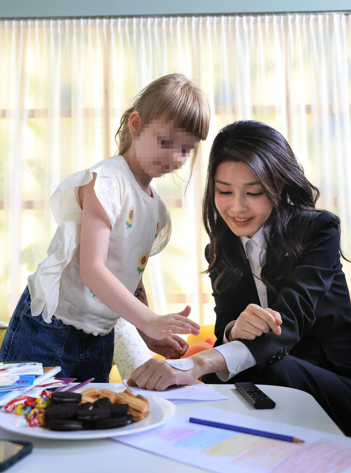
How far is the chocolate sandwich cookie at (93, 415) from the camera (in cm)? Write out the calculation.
Endpoints: (76, 418), (110, 411)
Physical span ≈ 4.1 cm
Apparent span = √((110 − 76)² + (418 − 411)²) = 35 px
Focal length ≈ 430 px
Depth = focal length × physical span ÷ apparent span = 430 × 4.1 ÷ 35 = 50.4 cm
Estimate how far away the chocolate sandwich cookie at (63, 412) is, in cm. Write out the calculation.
Endpoints: (45, 412), (77, 410)
Physical span ≈ 3.9 cm
Apparent span = √((77 − 45)² + (412 − 410)²) = 32 px
Depth = focal length × physical span ÷ apparent span = 430 × 3.9 ÷ 32 = 52.4 cm
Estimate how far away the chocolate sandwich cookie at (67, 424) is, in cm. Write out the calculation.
Endpoints: (47, 425), (82, 425)
Physical span ≈ 4.1 cm
Apparent span = 82 − 47 = 35 px
Depth = focal length × physical span ÷ apparent span = 430 × 4.1 ÷ 35 = 50.4 cm
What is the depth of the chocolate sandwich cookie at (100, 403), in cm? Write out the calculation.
Endpoints: (92, 404), (110, 401)
Physical span ≈ 2.3 cm
Apparent span = √((110 − 92)² + (404 − 401)²) = 18 px
Depth = focal length × physical span ÷ apparent span = 430 × 2.3 ÷ 18 = 54.9 cm
